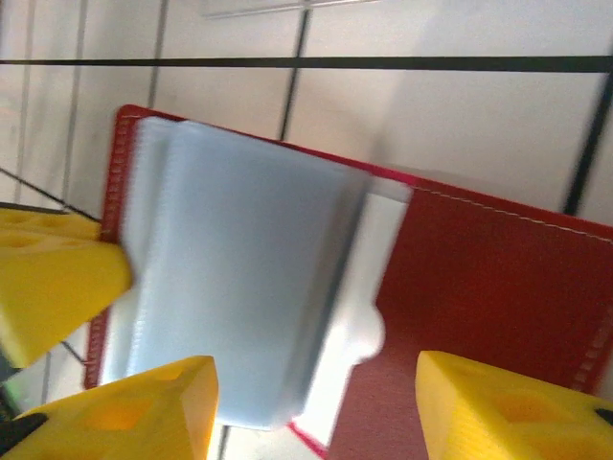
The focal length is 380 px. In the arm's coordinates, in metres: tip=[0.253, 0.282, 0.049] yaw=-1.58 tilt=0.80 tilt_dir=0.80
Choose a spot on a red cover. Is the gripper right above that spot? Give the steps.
Red cover: pixel (494, 282)
Where the gripper would land: (378, 345)
Error right in the image ≈ 0.035 m
Error up in the image ≈ 0.021 m
Image right, in the arm's axes = (cos(yaw), sin(yaw)) = (cos(-1.58), sin(-1.58)) = (-0.009, -1.000)
Image up, in the arm's axes = (-sin(yaw), cos(yaw)) = (1.000, -0.009)
Move = error right · image right + error up · image up = 0.035 · (-0.009, -1.000) + 0.021 · (1.000, -0.009) = (0.021, -0.035) m
Goal = tip + move = (0.253, 0.282) + (0.021, -0.035) = (0.274, 0.247) m
Distance to move = √(0.021² + (-0.035)²) = 0.041 m
Lined up (within 0.02 m)? 0.041 ≥ 0.02, so no
